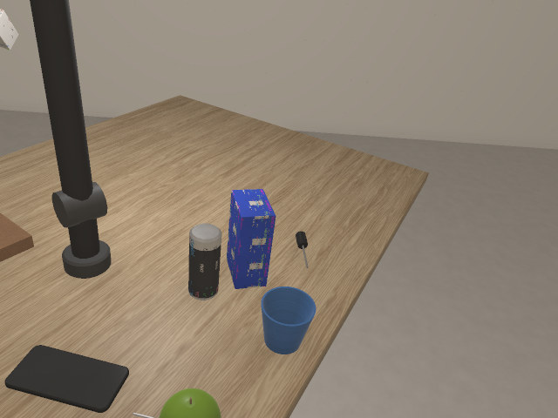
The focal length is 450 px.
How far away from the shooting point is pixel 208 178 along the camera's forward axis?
1172mm

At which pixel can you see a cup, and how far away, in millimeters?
(286, 312), 749 millimeters

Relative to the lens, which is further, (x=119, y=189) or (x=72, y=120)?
(x=119, y=189)

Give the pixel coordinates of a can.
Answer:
(204, 261)

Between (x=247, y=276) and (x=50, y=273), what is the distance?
0.352 meters

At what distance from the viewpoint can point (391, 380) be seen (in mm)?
1473

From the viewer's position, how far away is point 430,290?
188.7 centimetres

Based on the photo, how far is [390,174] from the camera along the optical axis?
1320 mm

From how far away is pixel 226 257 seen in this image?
35.54 inches

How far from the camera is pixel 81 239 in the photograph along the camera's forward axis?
0.774 metres

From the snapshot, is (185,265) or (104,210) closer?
(104,210)

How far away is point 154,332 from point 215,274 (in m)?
0.134

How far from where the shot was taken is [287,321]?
0.755 m

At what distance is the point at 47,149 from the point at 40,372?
0.751 meters

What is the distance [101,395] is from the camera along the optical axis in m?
0.606

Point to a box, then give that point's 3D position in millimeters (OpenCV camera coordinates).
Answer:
(249, 238), at (-50, 50, 770)

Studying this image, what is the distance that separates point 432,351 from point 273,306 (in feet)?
3.562

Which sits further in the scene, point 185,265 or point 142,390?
point 185,265

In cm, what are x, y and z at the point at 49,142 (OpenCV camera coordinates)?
(-63.3, -18.4, 123.7)

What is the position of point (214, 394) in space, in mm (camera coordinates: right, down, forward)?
(-92, 263, 638)

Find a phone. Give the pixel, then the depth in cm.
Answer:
(68, 378), 62.3 cm
